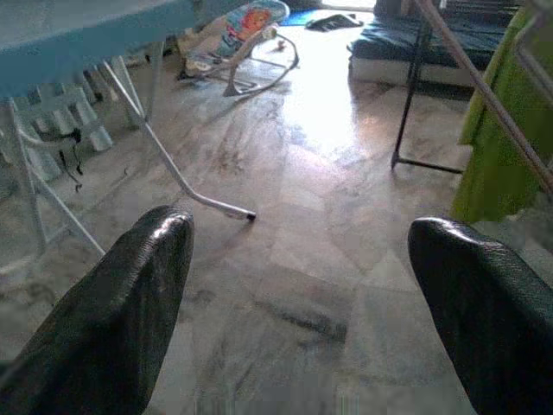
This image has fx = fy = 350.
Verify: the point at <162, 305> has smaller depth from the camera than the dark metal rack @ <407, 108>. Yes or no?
yes
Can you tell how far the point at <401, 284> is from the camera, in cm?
around 99.3cm
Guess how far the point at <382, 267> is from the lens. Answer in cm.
around 103.7cm
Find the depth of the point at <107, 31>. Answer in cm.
around 43.6cm
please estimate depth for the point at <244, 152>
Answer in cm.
around 148.6cm
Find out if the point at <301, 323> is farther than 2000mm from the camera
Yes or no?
no
